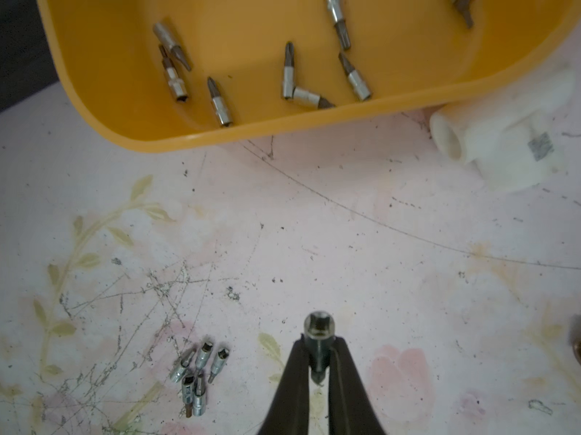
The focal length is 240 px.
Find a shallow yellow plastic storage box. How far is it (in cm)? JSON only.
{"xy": [422, 61], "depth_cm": 15.5}
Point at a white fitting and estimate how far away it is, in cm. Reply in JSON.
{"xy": [471, 125], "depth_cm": 12.7}
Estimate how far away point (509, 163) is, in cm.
13.0
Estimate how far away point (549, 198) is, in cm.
16.1
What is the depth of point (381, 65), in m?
0.159
